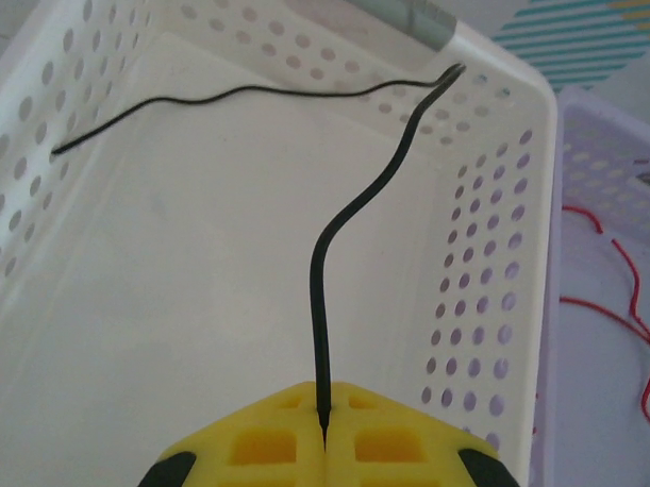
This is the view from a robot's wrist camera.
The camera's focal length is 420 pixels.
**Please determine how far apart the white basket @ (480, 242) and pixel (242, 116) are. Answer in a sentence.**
The segment joining the white basket @ (480, 242) and pixel (242, 116) has a length of 14.4 centimetres.

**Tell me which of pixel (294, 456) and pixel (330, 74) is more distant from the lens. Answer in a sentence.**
Ranking pixel (294, 456) and pixel (330, 74) by depth, the farther comes out as pixel (330, 74).

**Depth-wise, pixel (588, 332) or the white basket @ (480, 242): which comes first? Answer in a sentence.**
Looking at pixel (588, 332) and the white basket @ (480, 242), what sits nearer the lens is the white basket @ (480, 242).

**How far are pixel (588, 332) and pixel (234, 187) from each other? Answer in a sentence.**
The direct distance between pixel (588, 332) and pixel (234, 187) works out to 25.5 centimetres.

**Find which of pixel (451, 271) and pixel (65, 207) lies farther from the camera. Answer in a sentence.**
Of pixel (451, 271) and pixel (65, 207), the one farther from the camera is pixel (451, 271).

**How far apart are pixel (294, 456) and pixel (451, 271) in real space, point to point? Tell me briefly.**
Straight-line distance, pixel (294, 456) to pixel (451, 271): 17.6 centimetres.

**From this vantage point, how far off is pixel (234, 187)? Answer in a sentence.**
The camera sees pixel (234, 187) at a depth of 22.0 centimetres.

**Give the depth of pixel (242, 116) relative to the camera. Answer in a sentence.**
The range from the camera to pixel (242, 116) is 23.1 centimetres.

